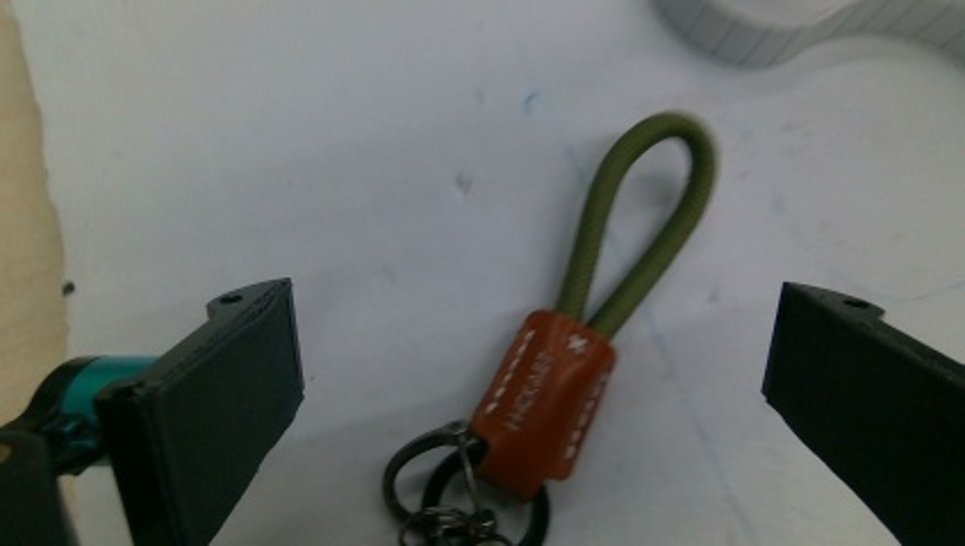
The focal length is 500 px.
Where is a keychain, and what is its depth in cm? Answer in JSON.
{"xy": [517, 444], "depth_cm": 10.4}
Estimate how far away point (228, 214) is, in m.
0.126
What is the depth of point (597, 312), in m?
0.127
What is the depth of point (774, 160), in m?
0.150
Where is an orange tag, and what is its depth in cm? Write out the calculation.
Location: (533, 415)
Edge pixels: (501, 486), (581, 325)
Span in the image = √((581 - 501)² + (486 - 325)²) = 180 px
Physical span ≈ 3.9 cm
Distance = focal length · physical span / span in the image = 500 · 3.9 / 180 = 10.8 cm
